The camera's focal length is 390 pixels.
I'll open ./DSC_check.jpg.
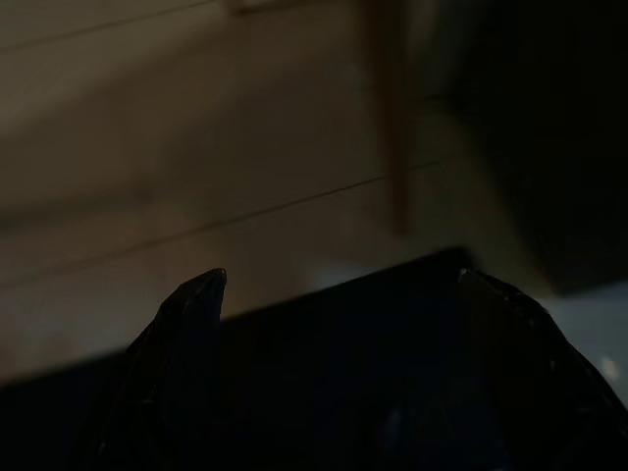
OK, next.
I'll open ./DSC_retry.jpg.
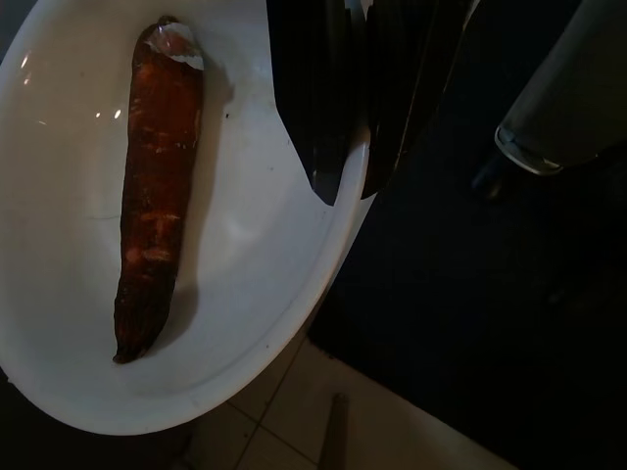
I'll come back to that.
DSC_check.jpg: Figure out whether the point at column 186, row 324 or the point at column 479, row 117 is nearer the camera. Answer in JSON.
{"value": "point at column 186, row 324"}

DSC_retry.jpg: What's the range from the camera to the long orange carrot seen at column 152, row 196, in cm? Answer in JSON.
{"value_cm": 13.9}

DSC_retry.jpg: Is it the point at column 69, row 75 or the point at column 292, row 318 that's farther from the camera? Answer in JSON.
{"value": "point at column 69, row 75"}

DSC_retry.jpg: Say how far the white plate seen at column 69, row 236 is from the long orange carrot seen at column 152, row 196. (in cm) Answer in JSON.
{"value_cm": 4.4}

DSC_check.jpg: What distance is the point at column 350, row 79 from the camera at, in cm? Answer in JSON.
{"value_cm": 85.7}

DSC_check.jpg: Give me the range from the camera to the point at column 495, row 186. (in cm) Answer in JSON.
{"value_cm": 82.5}

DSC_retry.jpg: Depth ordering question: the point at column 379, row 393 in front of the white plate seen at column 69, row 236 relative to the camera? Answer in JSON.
{"value": false}

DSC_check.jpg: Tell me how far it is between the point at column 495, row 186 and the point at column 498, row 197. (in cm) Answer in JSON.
{"value_cm": 2.4}

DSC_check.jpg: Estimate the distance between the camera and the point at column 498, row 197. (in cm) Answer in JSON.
{"value_cm": 82.4}

